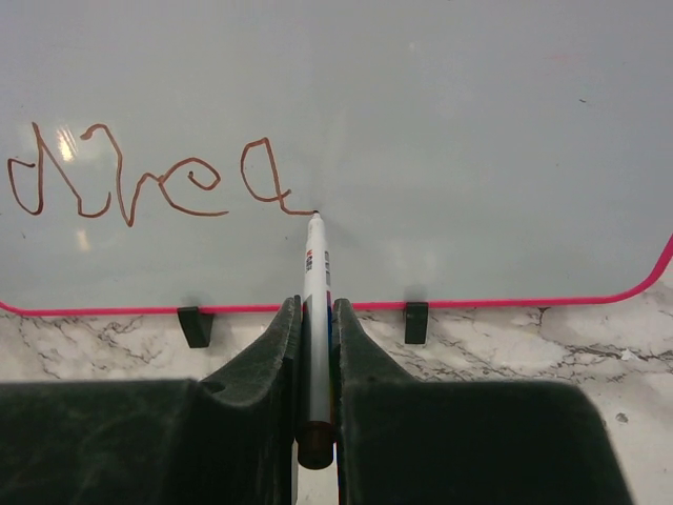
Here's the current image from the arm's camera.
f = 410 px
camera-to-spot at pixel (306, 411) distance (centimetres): 9.4
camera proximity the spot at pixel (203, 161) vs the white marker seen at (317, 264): white marker seen at (317, 264)
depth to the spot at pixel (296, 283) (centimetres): 24.7
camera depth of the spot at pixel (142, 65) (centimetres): 16.8
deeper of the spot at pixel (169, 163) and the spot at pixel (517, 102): spot at pixel (169, 163)
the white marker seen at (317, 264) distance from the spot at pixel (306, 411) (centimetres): 7.5
